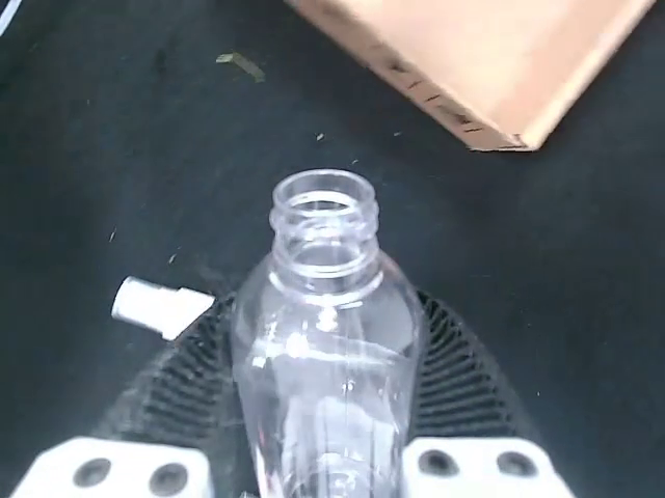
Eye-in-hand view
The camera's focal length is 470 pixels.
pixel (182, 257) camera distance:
23.3 cm
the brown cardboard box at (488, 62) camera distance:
22.8 cm
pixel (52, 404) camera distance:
24.1 cm
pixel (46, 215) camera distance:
22.6 cm
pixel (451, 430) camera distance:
8.5 cm
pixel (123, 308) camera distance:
23.5 cm
